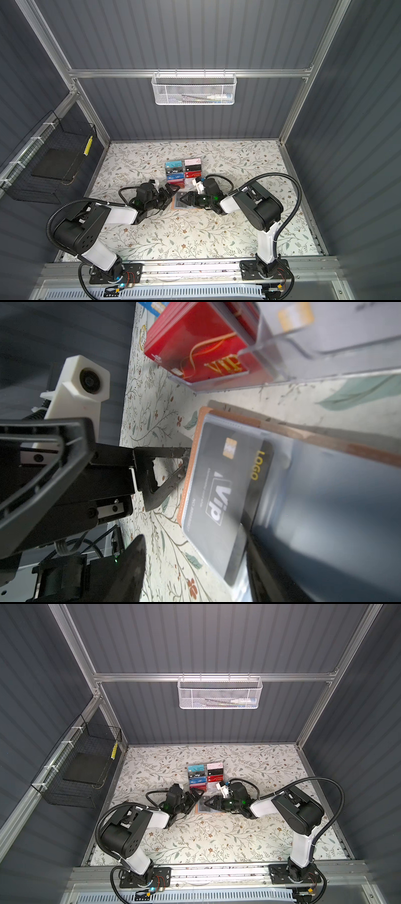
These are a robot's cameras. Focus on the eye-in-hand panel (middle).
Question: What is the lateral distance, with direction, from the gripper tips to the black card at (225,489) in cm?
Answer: 1.9 centimetres right

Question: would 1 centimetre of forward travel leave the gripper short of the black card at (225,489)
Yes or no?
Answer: yes

